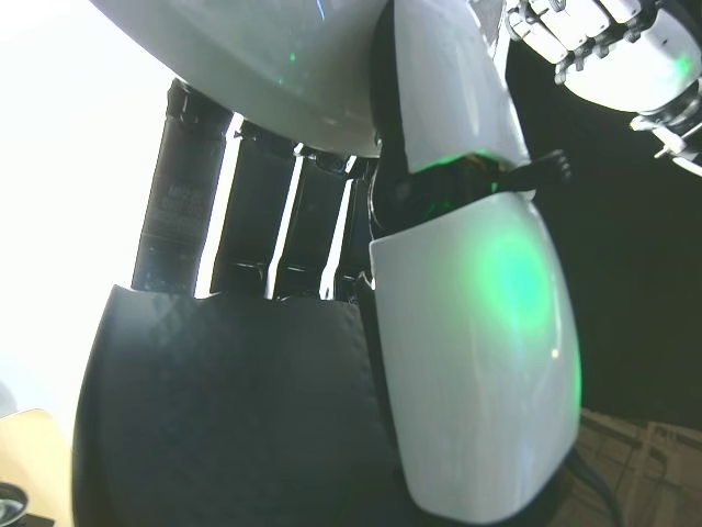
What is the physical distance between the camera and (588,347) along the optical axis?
968 mm
